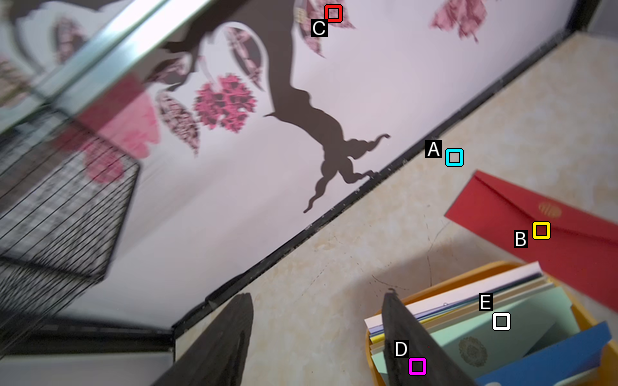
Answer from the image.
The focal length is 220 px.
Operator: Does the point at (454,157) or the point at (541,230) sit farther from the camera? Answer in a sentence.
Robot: The point at (454,157), it's more distant.
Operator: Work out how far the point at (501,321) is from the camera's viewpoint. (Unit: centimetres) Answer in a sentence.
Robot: It's about 23.9 centimeters away.
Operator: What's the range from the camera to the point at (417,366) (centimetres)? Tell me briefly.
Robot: About 6.4 centimeters.
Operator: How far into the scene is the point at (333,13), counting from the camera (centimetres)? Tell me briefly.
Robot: Close to 29.9 centimeters.
